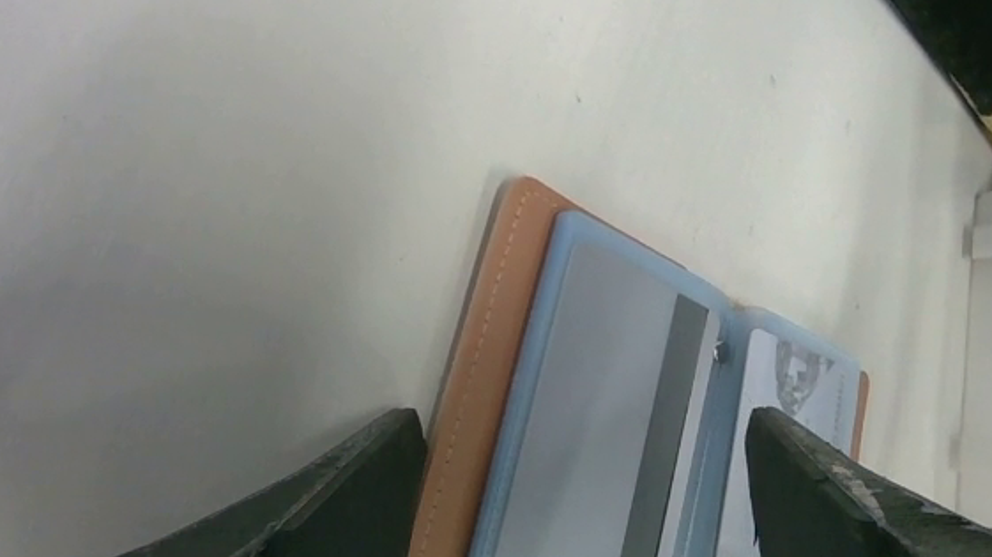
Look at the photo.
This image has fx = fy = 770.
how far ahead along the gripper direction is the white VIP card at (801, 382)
About 4.8 centimetres, forward only.
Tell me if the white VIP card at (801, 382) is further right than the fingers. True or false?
True.
